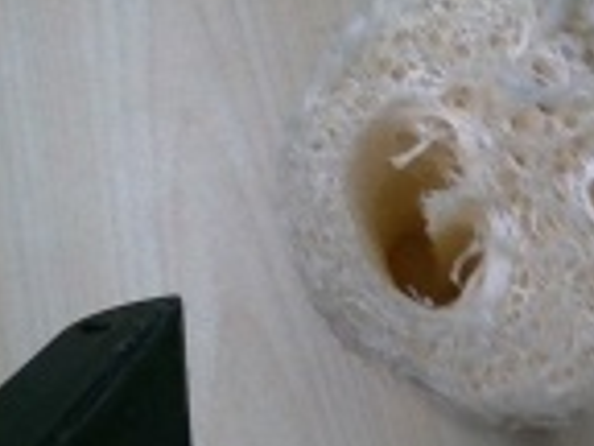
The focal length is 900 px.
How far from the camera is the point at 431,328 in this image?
0.348ft

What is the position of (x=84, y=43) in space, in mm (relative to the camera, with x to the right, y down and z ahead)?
(-47, -40, 214)

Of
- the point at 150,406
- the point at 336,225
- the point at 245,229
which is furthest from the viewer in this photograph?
the point at 245,229

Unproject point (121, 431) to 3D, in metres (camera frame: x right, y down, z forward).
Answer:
(-0.015, 0.019, 0.082)

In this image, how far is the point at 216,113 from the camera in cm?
20.4

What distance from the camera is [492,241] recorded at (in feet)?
0.346

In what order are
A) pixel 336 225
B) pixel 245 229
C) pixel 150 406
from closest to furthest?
pixel 150 406, pixel 336 225, pixel 245 229

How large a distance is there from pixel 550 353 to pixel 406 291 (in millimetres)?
19

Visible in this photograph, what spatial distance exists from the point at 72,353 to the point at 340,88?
0.146 ft

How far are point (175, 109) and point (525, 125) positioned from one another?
0.376ft

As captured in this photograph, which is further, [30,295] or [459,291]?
[30,295]

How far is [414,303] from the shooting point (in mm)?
107

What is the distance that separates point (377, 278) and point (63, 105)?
0.125 meters

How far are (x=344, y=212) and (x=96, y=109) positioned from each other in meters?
0.116

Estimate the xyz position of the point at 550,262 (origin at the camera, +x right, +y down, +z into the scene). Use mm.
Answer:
(30, 5, 104)

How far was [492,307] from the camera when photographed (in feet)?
0.344

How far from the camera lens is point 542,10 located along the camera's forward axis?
10.3 cm

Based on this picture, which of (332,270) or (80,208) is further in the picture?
(80,208)

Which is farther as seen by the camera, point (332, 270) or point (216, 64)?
point (216, 64)

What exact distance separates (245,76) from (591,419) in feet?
0.343

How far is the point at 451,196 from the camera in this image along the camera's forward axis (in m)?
0.107

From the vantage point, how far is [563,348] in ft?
0.338

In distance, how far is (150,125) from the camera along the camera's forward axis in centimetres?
20.7
